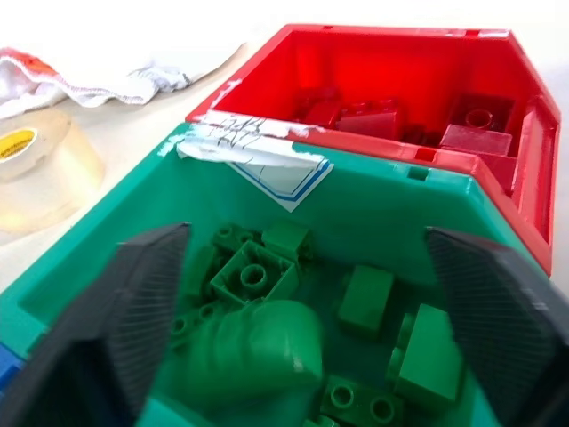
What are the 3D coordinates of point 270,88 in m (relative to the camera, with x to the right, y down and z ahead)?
(-0.009, -0.086, 0.239)

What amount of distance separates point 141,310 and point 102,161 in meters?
0.280

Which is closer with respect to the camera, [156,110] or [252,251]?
[252,251]

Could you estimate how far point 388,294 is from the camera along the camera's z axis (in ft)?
0.546

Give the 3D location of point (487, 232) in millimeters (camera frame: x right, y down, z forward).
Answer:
(75, 7, 127)

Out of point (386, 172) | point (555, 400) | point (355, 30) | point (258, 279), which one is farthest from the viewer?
point (355, 30)

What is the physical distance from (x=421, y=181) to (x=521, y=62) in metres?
0.117

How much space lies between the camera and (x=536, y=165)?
173mm

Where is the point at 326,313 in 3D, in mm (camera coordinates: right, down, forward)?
(22, 51, 180)

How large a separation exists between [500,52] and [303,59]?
12.5 cm

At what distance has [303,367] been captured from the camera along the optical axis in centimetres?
13.6

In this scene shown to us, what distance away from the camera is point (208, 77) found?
1.252 feet

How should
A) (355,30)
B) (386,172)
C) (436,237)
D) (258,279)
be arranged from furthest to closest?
(355,30) → (258,279) → (386,172) → (436,237)

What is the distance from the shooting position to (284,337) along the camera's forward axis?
0.141 m

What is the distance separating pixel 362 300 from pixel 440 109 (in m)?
0.142

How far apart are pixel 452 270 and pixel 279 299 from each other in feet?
0.337

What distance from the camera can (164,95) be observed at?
1.254 feet

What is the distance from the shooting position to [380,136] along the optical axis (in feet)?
0.704

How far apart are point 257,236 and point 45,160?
0.185 meters

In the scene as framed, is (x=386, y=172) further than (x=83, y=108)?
No

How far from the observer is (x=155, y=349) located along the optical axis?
75 mm

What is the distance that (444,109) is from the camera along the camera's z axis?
0.744ft

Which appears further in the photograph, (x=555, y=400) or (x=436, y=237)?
(x=436, y=237)
